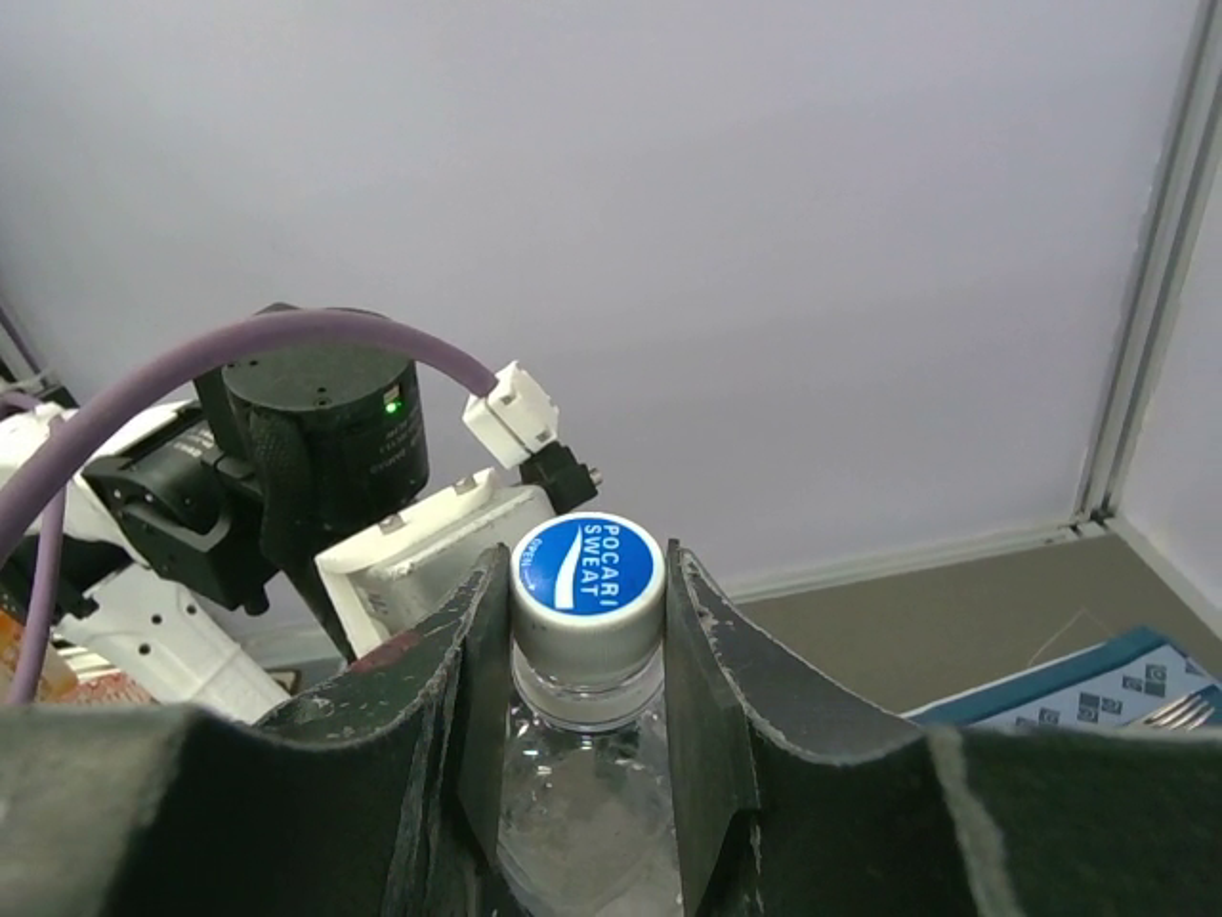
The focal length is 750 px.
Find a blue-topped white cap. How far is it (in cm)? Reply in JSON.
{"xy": [587, 568], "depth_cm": 13.1}
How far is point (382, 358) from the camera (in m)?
0.23
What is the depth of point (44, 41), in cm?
52.8
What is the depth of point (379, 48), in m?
0.54
